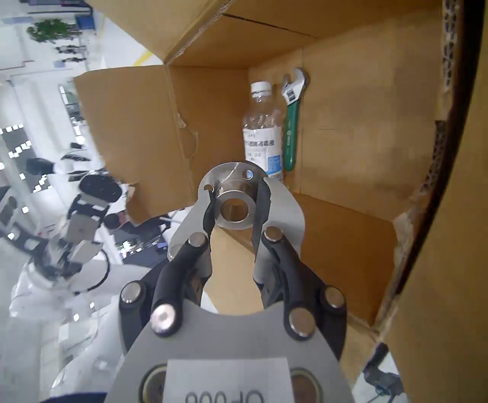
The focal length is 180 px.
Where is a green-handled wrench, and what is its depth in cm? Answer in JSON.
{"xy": [291, 126], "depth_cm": 28.5}
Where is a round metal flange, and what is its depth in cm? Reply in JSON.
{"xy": [228, 178], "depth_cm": 13.4}
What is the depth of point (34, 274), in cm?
24.3
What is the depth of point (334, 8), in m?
0.137
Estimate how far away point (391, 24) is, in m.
0.154
